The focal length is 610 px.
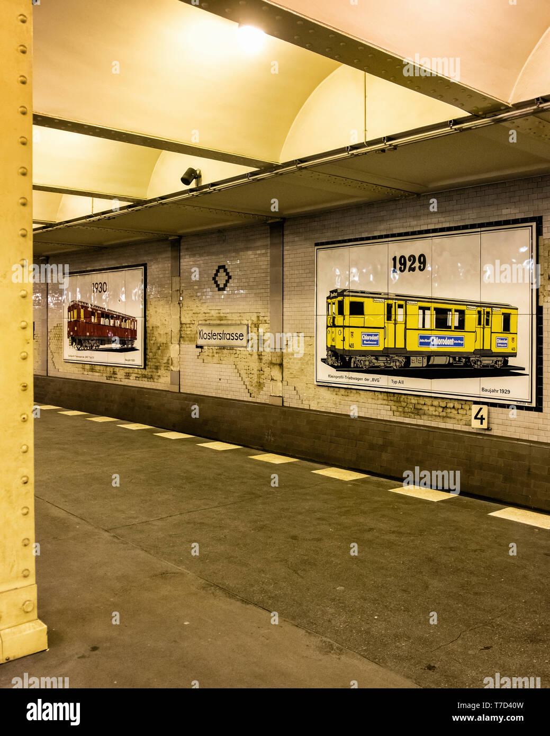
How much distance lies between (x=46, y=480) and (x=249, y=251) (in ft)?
17.7

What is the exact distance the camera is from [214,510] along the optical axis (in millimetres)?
6996

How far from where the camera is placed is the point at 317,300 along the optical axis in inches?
392

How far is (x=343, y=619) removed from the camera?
14.0ft

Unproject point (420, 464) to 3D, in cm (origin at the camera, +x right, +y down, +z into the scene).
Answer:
(200, 133, 839)

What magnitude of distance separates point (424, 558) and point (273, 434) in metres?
5.32

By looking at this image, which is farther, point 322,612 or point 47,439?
point 47,439

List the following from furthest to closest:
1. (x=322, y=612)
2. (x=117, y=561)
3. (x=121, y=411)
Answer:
(x=121, y=411), (x=117, y=561), (x=322, y=612)

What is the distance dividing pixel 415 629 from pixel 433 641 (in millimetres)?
192

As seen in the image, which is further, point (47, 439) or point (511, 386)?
point (47, 439)

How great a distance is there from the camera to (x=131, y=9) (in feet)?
16.8

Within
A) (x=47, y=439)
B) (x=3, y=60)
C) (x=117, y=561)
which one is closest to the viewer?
(x=3, y=60)

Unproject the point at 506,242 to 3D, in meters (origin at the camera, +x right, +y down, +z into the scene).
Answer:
(2.86, -1.55, 7.56)

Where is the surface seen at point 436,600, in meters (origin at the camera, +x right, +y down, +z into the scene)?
(1.21, 1.75, 4.59)

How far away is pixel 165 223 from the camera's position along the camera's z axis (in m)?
11.3

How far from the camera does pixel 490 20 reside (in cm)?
477

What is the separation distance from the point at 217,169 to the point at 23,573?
6.30m

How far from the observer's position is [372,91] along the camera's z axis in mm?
6484

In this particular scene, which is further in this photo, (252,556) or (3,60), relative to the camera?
(252,556)

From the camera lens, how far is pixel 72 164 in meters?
8.98

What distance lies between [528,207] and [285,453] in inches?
211

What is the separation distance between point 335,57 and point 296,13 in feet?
2.21

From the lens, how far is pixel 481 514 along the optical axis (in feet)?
22.8
